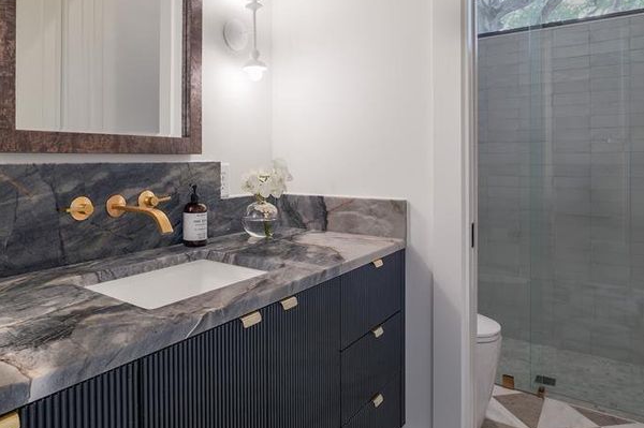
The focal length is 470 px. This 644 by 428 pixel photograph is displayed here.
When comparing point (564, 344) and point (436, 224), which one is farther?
point (564, 344)

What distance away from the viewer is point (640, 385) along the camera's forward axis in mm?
2417

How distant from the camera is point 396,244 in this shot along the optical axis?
1.59 m

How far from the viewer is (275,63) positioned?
75.0 inches

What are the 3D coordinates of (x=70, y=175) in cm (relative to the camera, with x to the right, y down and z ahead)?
(-66, -10, 120)

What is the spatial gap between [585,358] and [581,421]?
50 centimetres

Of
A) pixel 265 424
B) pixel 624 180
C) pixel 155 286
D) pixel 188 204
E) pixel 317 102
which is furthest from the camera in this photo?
pixel 624 180

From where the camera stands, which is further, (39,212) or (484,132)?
(484,132)

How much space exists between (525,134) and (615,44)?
606 mm

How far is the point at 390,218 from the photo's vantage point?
5.45 ft

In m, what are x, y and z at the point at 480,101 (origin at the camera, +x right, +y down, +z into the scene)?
(0.93, -0.67, 2.82)

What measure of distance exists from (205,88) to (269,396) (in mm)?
1072

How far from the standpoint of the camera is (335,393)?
128 cm

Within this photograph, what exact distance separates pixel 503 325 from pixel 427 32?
188cm

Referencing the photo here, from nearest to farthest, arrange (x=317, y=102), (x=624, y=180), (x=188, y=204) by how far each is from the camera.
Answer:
(x=188, y=204), (x=317, y=102), (x=624, y=180)

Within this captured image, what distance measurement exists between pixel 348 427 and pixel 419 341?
441 millimetres

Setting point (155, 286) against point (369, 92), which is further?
point (369, 92)

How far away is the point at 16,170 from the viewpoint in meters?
1.08

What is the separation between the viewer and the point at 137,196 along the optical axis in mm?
1378

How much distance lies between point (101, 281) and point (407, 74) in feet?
3.82

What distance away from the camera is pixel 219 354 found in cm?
90

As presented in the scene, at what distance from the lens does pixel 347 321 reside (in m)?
1.32

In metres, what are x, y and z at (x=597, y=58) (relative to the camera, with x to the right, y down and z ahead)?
(1.43, -0.82, 2.52)
